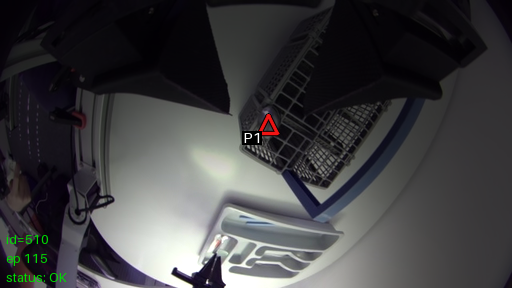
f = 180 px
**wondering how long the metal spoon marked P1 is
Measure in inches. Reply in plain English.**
The overall length of the metal spoon marked P1 works out to 1.4 inches.

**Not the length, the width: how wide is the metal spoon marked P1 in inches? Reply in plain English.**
The real-world width of the metal spoon marked P1 is close to 0.9 inches.

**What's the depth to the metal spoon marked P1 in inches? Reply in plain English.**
Seen from the camera, the metal spoon marked P1 lies at a depth of 7.0 inches.

